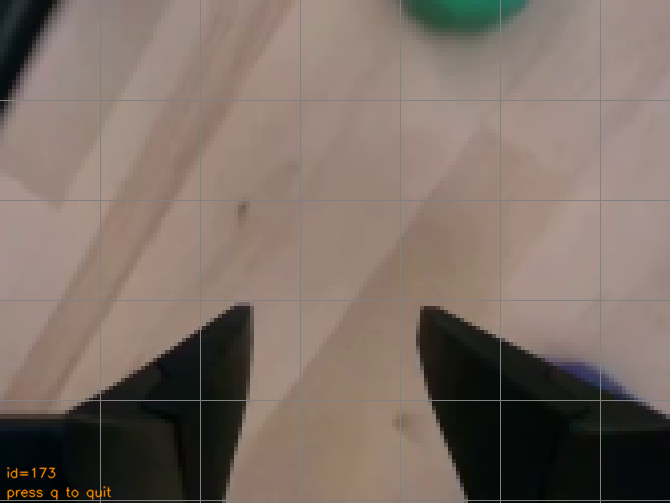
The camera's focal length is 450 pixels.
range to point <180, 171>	20.1 cm
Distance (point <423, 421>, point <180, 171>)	15.8 cm
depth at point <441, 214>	19.7 cm
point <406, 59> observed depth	19.0 cm
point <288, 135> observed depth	19.7 cm
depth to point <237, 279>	20.6 cm
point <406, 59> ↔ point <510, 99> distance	4.5 cm
